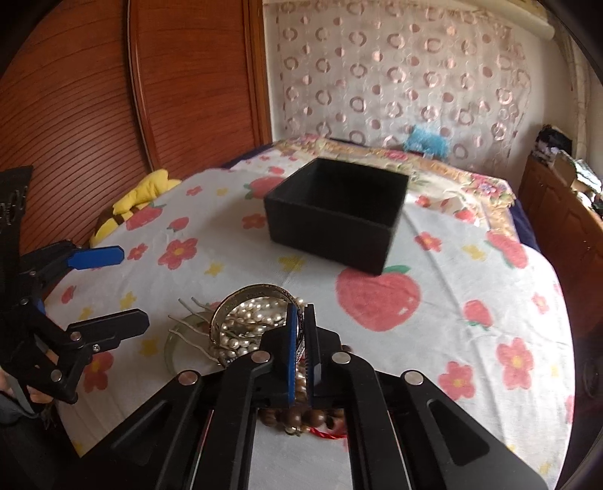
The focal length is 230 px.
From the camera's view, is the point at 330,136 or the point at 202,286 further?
the point at 330,136

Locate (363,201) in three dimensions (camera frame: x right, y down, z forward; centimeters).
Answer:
(8.2, -6.8, 29.2)

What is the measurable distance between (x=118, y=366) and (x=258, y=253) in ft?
0.62

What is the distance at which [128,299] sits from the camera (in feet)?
0.67

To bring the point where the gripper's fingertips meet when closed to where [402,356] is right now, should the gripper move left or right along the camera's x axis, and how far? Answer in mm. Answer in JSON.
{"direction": "right", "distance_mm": 76}

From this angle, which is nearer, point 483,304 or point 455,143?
point 483,304

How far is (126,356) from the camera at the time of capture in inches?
6.05

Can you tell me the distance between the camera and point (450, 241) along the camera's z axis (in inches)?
9.58

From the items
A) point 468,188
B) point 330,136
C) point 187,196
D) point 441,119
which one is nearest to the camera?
point 187,196

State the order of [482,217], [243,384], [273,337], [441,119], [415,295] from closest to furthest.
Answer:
[243,384], [273,337], [415,295], [482,217], [441,119]

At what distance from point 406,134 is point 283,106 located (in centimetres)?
119.6

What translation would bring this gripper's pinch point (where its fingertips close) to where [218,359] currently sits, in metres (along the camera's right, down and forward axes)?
(-0.061, 0.041, 0.022)

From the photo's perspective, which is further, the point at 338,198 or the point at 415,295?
the point at 338,198

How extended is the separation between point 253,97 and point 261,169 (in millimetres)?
549

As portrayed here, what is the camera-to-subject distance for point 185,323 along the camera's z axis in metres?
0.18

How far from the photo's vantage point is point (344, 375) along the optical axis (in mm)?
70

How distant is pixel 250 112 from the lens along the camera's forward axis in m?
1.14

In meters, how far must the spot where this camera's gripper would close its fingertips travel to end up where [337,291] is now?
0.08

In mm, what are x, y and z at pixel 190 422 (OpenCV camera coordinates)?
(-33, 50, 50)

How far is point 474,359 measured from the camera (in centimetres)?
13.7

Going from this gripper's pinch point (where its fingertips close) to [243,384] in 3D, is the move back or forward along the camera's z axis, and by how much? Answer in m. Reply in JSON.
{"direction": "back", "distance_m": 0.066}

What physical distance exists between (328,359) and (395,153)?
1.41 meters

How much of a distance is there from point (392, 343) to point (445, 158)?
1.95 meters

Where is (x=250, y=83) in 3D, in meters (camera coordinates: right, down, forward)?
(-0.281, -0.960, 1.025)

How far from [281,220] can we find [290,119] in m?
2.21

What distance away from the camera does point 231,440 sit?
0.134 feet

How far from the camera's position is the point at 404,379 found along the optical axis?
0.06 m
